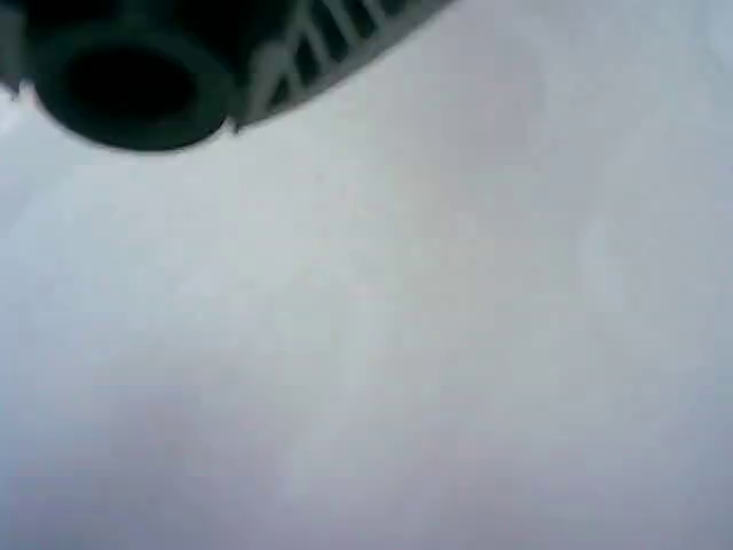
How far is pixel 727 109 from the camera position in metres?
0.166

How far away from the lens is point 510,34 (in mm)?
159

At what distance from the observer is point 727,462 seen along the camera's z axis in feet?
0.746

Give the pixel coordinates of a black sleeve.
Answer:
(125, 86)

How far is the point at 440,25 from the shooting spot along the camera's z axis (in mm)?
158

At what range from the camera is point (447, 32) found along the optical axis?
159mm

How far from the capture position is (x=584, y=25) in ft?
0.514
